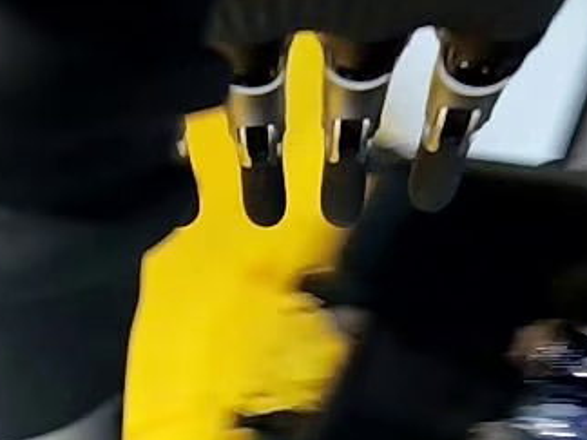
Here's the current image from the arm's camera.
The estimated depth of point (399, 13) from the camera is 8.0 cm.
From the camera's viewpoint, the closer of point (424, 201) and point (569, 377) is point (424, 201).
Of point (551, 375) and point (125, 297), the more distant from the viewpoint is point (551, 375).
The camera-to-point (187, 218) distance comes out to 7.4 cm.
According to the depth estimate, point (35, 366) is 6.0 cm from the camera.
